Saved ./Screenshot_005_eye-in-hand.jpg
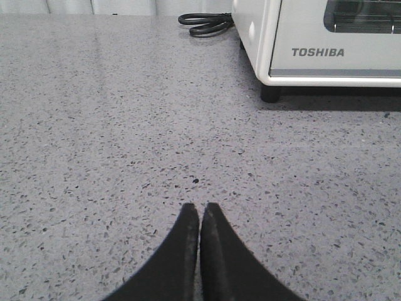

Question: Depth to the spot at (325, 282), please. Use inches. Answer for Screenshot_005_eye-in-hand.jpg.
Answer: 5.6

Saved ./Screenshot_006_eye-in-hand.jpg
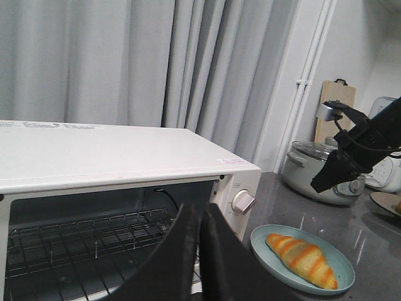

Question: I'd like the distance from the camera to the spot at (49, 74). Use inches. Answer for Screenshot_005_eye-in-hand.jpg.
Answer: 13.1

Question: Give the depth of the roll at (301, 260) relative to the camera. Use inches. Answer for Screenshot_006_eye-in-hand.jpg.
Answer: 21.7

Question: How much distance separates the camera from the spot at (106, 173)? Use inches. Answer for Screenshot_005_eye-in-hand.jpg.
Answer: 8.0

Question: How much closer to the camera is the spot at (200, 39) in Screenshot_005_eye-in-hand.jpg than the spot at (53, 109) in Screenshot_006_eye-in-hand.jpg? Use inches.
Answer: 7.3

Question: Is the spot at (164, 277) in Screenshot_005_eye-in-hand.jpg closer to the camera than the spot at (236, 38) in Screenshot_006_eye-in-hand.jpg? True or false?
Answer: true

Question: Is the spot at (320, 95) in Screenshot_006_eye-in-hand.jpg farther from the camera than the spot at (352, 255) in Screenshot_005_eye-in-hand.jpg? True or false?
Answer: true

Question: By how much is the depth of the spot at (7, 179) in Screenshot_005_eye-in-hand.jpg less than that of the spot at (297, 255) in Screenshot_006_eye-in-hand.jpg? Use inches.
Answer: 14.3

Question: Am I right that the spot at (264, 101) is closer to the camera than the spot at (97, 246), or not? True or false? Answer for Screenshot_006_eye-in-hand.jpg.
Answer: false

